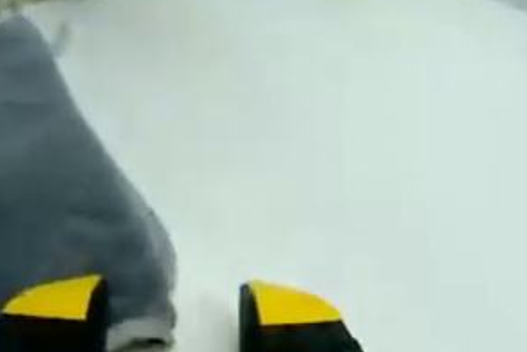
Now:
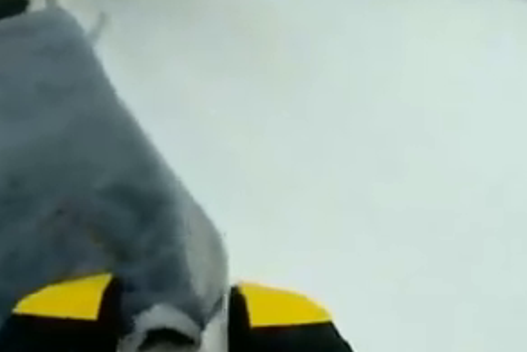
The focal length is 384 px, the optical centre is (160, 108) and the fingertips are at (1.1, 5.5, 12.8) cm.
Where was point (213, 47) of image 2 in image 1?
[169, 54]
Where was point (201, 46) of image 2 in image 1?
[158, 53]
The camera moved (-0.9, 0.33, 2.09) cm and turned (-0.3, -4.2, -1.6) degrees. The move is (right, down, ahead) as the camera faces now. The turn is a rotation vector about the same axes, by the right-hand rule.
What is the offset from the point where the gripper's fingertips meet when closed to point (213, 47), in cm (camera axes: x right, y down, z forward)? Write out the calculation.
Same point in image 1: (169, 54)
Lens distortion: too large to triangulate
Depth by eye: about 34.8 cm
Right of the camera = (x - centre x) * depth / focal length = (213 - 160) * 34.8 / 384 = 4.8 cm
Down from the camera = (y - centre y) * depth / focal length = (47 - 108) * 34.8 / 384 = -5.5 cm
From the fingertips = (right, down, depth) - fingertips = (4.8, -5.5, 34.8) - (1.1, 5.5, 12.8) = (3.7, -11.0, 22.0) cm
Would the fingertips close on that exact spot? no
